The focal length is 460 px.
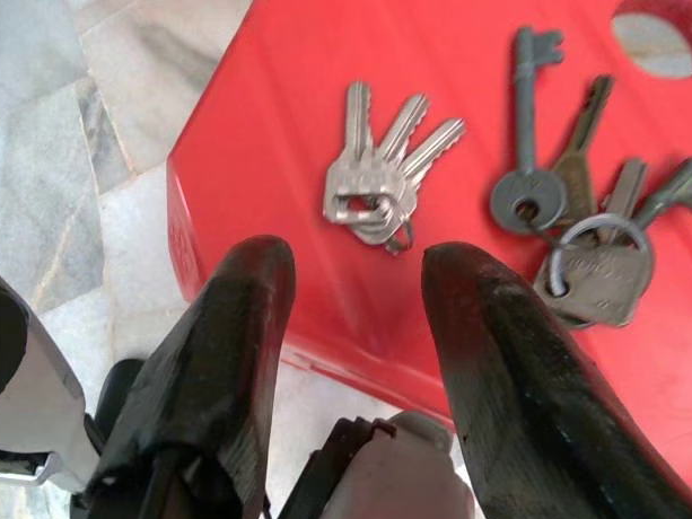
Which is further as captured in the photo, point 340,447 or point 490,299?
point 340,447

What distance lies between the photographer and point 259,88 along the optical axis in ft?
0.47

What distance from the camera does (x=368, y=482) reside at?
228 millimetres

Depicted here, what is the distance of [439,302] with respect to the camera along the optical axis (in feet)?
0.31

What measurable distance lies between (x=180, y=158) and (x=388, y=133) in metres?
0.07

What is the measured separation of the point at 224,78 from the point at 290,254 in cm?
6.9

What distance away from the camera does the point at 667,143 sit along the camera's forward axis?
13.2cm

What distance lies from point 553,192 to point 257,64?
99 millimetres

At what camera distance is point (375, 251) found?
0.13 metres

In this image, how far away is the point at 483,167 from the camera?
134 mm

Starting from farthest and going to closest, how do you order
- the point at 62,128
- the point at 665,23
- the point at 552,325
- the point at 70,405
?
the point at 62,128 > the point at 70,405 > the point at 665,23 > the point at 552,325

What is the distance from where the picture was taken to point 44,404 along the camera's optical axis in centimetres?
35.8

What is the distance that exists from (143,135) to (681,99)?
2.179 feet

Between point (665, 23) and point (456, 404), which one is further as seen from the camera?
point (665, 23)

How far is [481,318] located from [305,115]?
3.77 inches

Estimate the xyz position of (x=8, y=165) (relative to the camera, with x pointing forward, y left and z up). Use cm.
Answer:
(66.7, 50.1, 14.0)

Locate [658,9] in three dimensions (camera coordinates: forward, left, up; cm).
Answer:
(14.6, -10.1, 8.1)

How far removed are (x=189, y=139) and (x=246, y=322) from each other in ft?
0.33

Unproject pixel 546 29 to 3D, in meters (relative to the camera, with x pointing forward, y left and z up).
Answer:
(0.144, -0.064, 0.073)

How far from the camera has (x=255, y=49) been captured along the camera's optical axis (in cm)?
14.8

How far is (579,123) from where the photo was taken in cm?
13.5

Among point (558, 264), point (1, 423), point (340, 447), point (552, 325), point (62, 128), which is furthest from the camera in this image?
point (62, 128)

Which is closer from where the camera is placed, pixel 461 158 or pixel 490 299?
pixel 490 299
